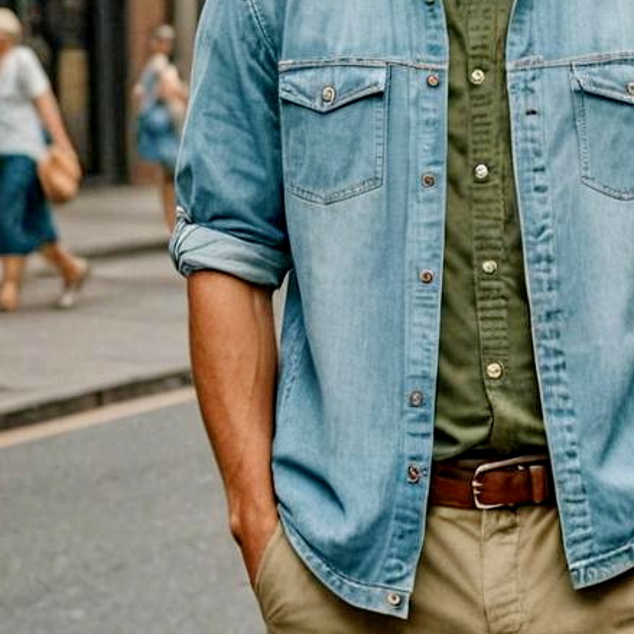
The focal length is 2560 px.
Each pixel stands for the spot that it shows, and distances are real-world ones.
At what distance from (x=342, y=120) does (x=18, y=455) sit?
301 inches

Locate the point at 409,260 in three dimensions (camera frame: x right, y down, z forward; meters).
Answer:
(0.11, -0.07, 2.96)

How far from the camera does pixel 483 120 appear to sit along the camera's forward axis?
3005 mm

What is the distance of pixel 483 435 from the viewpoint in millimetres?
2972

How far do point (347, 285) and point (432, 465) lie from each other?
0.76ft

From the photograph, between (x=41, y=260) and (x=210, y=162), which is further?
(x=41, y=260)

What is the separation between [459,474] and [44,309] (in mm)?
12290

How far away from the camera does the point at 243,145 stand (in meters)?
3.09

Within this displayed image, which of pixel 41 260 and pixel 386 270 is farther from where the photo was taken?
pixel 41 260

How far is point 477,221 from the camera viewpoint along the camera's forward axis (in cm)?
299

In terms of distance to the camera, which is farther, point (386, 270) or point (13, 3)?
point (13, 3)

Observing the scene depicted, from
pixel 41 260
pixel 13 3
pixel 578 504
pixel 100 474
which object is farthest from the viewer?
pixel 13 3

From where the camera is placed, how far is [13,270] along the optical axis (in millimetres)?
14918

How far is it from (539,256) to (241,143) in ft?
1.31

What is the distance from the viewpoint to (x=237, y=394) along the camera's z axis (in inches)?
120

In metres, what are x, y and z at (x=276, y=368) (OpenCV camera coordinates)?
(-0.05, 0.06, 3.12)

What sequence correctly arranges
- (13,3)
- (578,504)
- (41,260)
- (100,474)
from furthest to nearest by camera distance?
(13,3)
(41,260)
(100,474)
(578,504)

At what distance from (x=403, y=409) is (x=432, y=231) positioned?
0.21 meters

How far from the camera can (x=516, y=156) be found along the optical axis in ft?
9.74

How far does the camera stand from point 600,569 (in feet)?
9.62

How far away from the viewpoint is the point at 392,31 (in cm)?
301

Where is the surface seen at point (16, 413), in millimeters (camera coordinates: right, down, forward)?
(-1311, 423, 11292)

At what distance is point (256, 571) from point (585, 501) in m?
0.40
